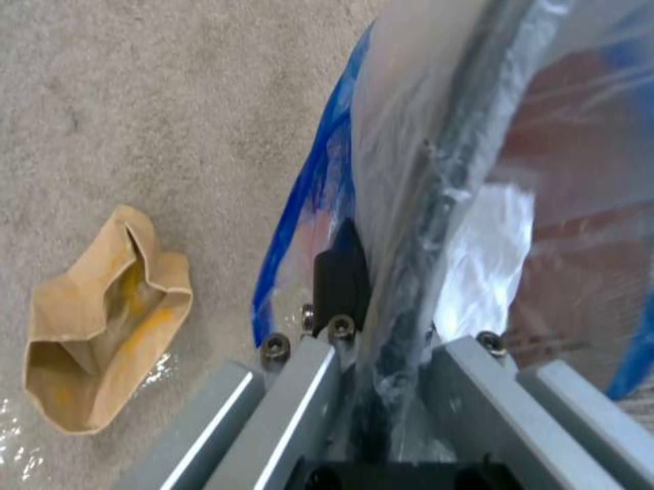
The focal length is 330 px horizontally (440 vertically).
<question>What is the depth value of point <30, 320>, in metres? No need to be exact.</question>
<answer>0.29 metres</answer>
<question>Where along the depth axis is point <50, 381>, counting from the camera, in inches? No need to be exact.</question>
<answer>12 inches</answer>
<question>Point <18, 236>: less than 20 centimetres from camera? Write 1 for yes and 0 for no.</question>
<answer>0</answer>
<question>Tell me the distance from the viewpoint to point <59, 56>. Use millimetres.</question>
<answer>340 millimetres</answer>
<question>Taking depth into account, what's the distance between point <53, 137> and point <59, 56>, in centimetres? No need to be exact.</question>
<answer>6 centimetres</answer>
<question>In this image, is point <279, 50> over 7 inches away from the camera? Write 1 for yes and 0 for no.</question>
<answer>1</answer>
